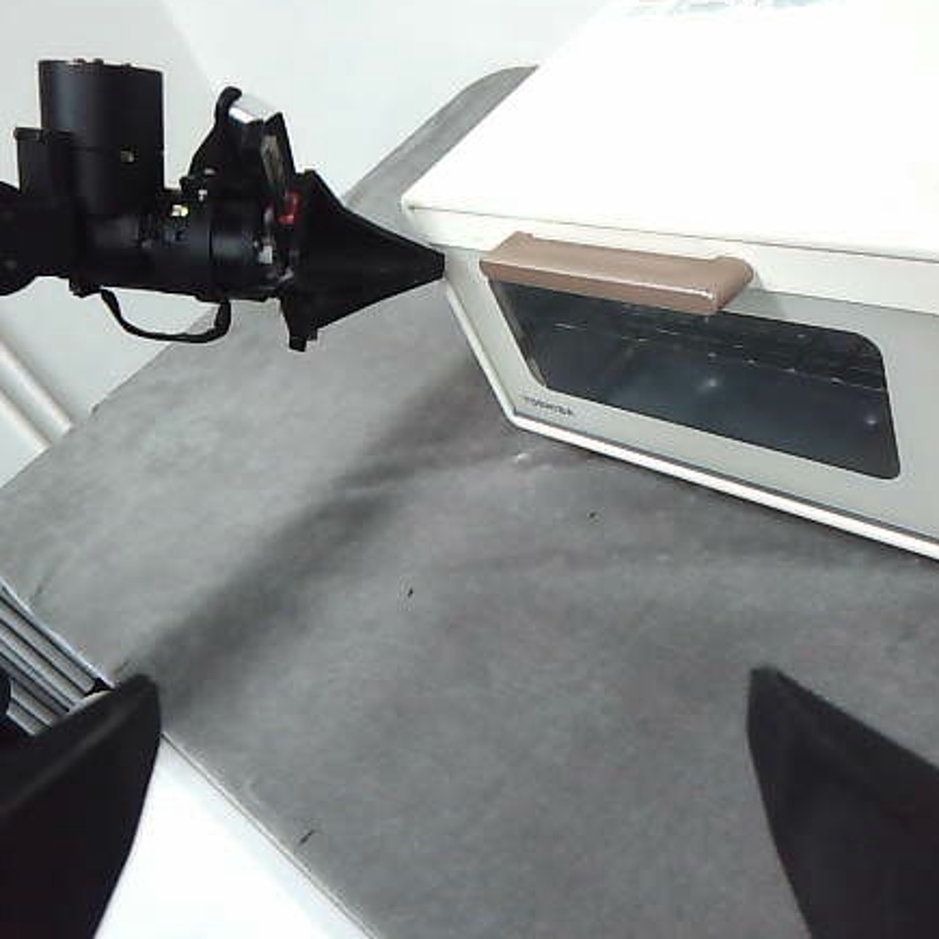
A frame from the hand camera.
sideways move to the oven ... 13.1 centimetres to the right
distance from camera to the oven ... 38.8 centimetres
